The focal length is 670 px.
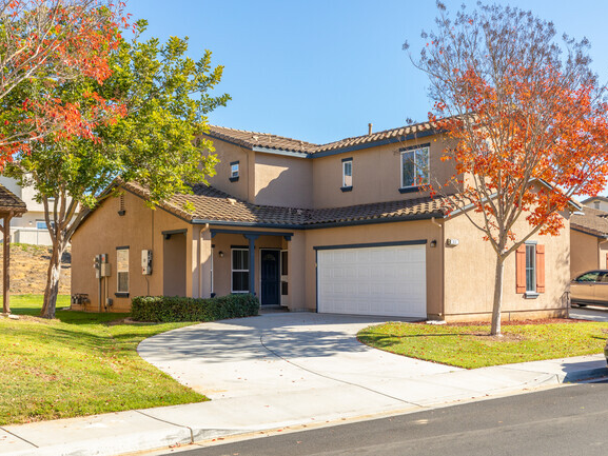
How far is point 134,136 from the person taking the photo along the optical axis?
18.9 meters

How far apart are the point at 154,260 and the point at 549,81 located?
14.0 m

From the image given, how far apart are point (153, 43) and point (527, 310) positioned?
1432 cm

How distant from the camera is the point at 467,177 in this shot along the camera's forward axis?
20.7 meters

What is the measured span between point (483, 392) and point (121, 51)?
44.7 feet

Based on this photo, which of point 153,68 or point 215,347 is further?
point 153,68

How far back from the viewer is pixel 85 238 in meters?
28.3

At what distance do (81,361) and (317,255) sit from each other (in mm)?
12463

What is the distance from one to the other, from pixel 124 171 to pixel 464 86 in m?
9.70

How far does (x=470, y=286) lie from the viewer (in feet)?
65.7

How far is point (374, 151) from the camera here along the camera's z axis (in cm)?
2367

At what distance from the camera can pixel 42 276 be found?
34548 mm

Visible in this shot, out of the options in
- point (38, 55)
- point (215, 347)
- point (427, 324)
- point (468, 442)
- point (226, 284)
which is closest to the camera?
point (468, 442)

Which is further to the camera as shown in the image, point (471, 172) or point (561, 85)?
point (471, 172)

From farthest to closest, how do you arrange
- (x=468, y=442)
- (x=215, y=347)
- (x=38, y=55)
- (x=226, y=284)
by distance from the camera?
(x=226, y=284) → (x=215, y=347) → (x=38, y=55) → (x=468, y=442)

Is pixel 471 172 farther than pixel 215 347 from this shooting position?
Yes

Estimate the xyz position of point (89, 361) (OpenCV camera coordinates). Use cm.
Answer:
(-369, 230, 1155)

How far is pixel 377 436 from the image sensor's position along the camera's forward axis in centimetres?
775

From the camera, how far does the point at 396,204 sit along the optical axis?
72.5 ft

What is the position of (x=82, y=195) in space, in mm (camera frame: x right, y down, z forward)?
(-6028, -890, 18342)

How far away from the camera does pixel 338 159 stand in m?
25.0

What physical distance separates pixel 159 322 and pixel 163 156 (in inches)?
188

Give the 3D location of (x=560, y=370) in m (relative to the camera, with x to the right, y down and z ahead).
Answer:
(4.69, 2.61, 12.21)
